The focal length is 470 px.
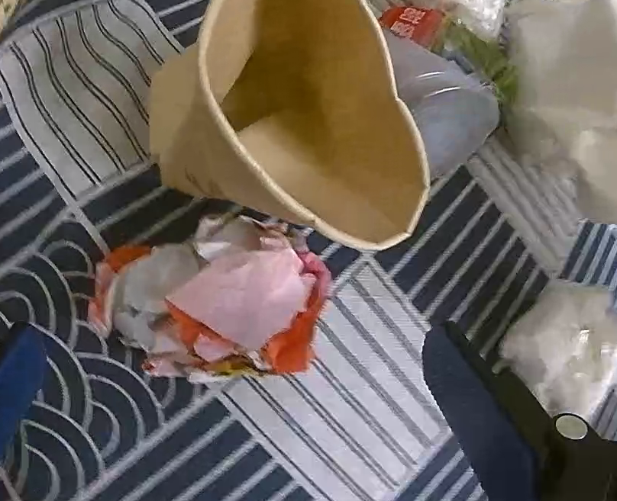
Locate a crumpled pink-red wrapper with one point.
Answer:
(221, 306)

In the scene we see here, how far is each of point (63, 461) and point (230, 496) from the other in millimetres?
54

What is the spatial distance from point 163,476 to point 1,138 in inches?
4.93

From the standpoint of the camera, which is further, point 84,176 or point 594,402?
point 594,402

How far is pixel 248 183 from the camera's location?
99 mm

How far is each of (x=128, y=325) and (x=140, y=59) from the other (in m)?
0.107

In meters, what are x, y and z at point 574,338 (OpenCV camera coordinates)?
(0.105, 0.037, 0.162)

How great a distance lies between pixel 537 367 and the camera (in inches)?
6.68

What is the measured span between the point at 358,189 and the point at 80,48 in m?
0.118

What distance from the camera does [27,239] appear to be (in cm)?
13.2

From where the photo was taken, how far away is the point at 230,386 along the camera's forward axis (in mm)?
148

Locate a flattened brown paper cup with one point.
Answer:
(305, 100)

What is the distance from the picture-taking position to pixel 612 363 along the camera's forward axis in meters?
0.166

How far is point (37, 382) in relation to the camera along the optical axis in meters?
0.097

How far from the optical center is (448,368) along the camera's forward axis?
4.19 inches

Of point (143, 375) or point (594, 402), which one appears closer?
point (143, 375)

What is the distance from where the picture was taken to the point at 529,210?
0.720ft

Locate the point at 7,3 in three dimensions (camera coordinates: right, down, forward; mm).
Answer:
(-120, -99, 143)

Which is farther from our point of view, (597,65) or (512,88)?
(512,88)
